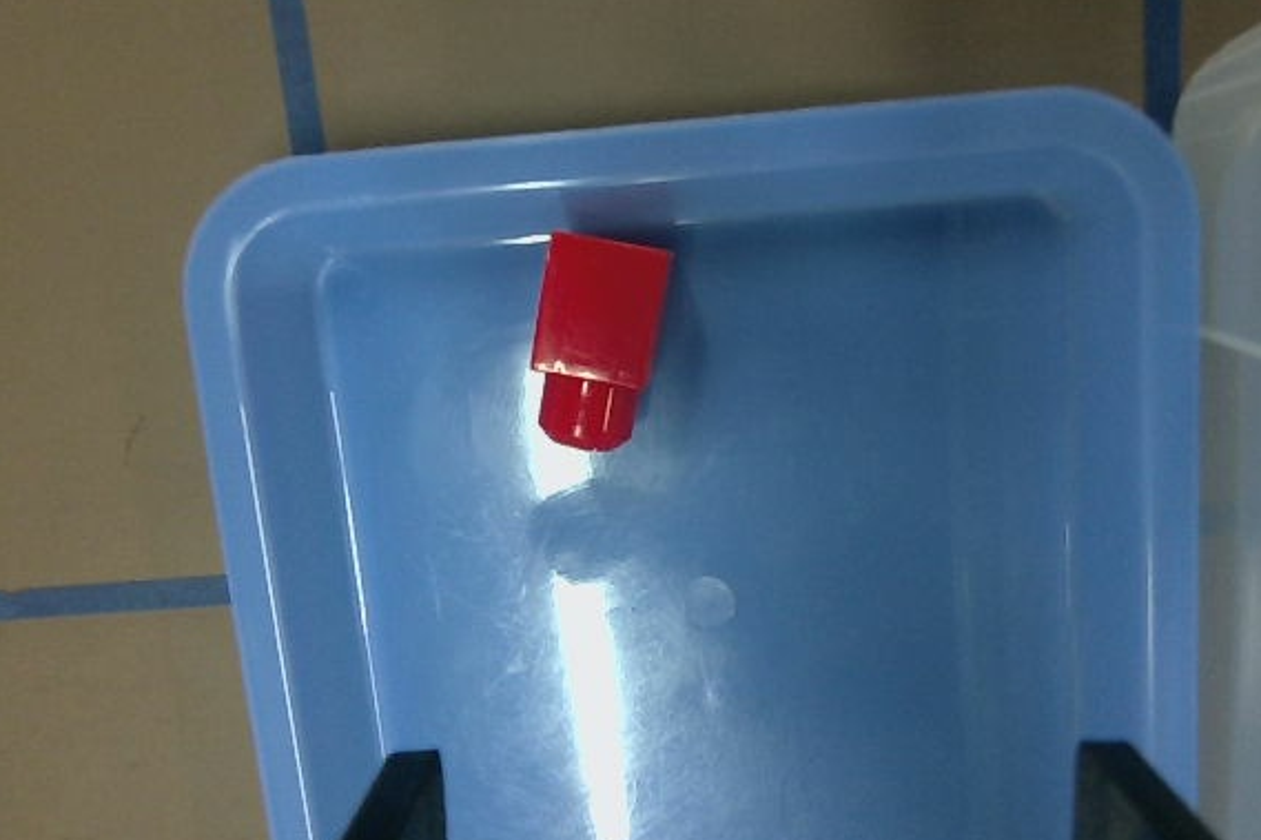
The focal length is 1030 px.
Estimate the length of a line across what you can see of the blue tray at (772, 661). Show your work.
Actual size ≈ 26.7 cm
Opposite edges: (219, 514), (1195, 506)
Size in pixels = sqrt((1195 - 219)^2 + (514 - 506)^2) = 976 px
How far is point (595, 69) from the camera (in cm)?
29.1
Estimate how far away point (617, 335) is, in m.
0.273
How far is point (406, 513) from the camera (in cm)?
31.4
